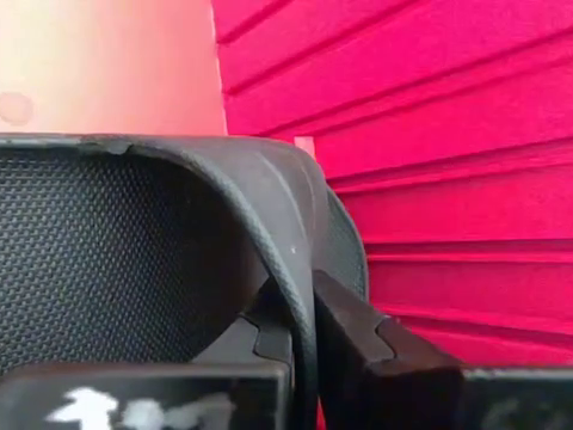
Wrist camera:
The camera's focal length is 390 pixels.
Where along the depth axis is the black slide located at column 288, row 258, counting from the camera (centimeters)? -> 7 cm
Need to know if point column 571, row 129 is further from the camera than point column 416, row 167. Return a boolean. -> False
How much farther from the viewer is point column 170, row 121 than point column 432, row 173 (centimeters)? -> 6 cm
